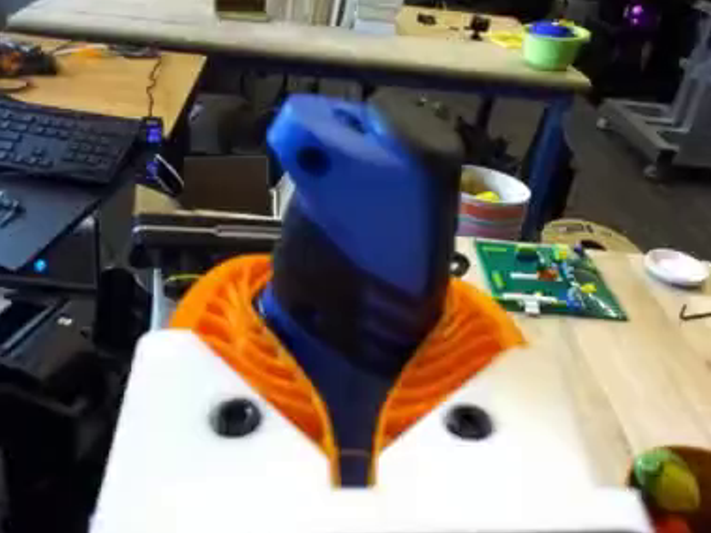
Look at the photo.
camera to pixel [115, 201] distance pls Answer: 87.6 cm or so.
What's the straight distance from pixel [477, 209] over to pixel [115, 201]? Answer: I'd say 52.3 cm.
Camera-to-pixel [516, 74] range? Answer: About 178.5 cm from the camera.
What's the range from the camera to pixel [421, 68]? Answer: Roughly 172.5 cm.
